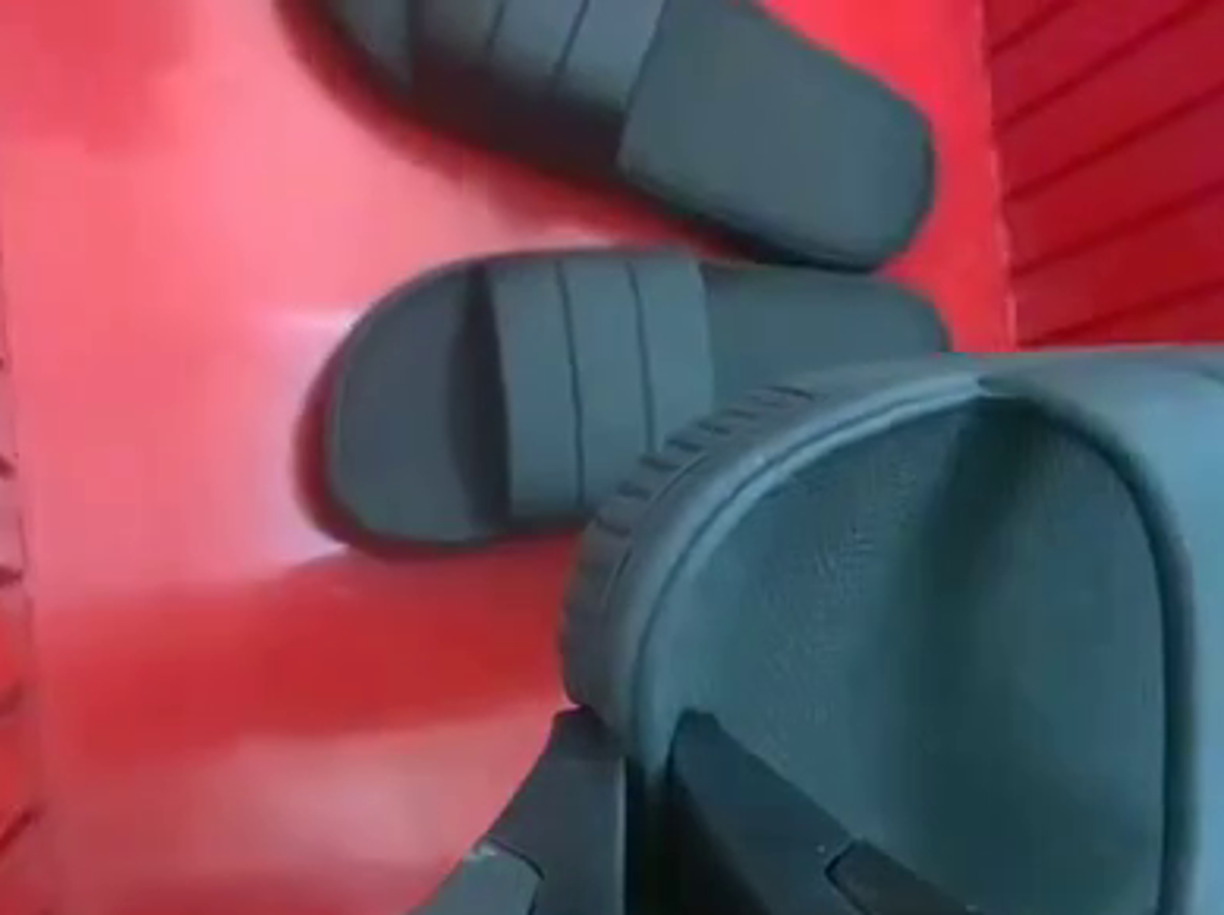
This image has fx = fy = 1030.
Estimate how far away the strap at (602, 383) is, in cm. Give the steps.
Real size ≈ 6.5 cm
Edge pixels: (504, 392), (711, 374)
Apparent size = √((711 - 504)² + (392 - 374)²) = 208 px
Distance = focal length · real size / apparent size = 1030 · 6.5 / 208 = 32.2 cm
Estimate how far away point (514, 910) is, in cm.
6.4
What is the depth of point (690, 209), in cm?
36.5
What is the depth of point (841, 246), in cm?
37.7
